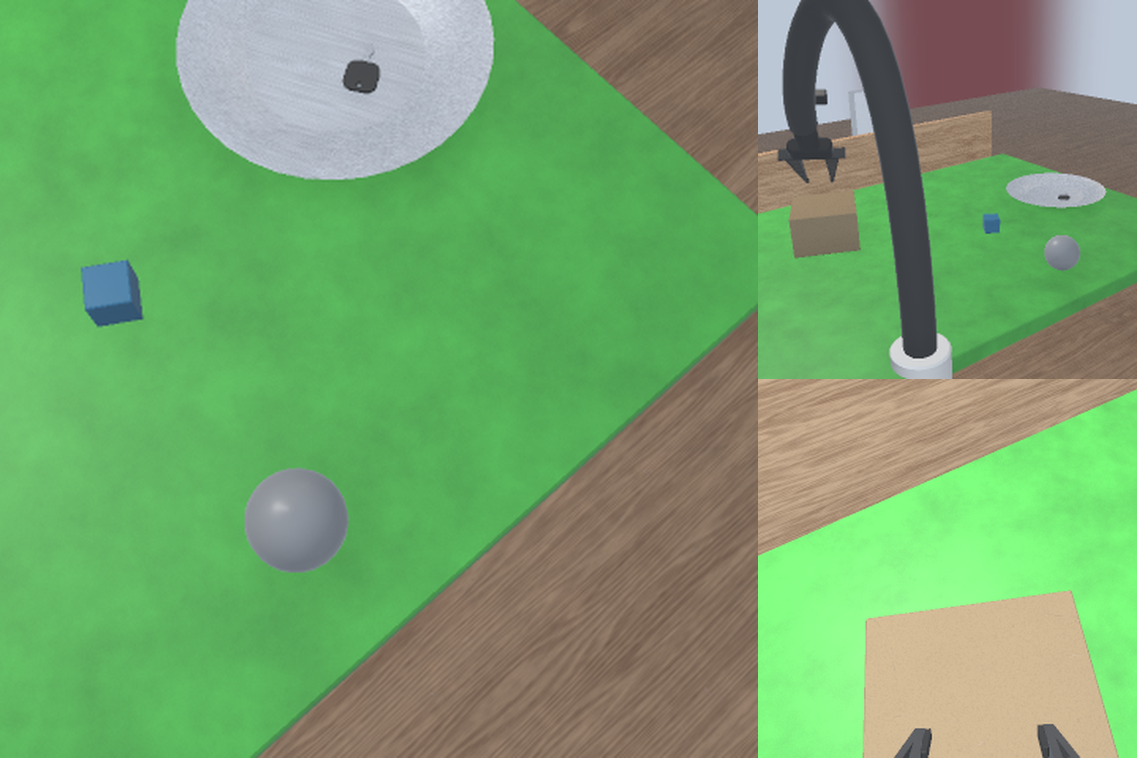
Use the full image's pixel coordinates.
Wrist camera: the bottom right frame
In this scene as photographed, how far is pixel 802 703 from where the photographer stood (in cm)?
31.9

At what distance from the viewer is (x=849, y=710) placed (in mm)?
311

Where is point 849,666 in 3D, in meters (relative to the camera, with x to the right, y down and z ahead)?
(-0.080, 0.081, 0.330)

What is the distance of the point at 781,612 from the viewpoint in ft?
1.198

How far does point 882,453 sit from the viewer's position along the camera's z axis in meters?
0.469

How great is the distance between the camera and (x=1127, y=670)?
29.8cm

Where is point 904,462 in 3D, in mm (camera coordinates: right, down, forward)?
(-52, -131, 495)

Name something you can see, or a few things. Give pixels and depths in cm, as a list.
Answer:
- box (986,710): 21.6 cm

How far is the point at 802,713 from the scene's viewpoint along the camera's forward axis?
0.315 meters

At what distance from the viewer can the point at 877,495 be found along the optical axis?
1.690 ft

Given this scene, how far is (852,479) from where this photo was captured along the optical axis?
1.570ft

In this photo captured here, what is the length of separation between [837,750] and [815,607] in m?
0.126
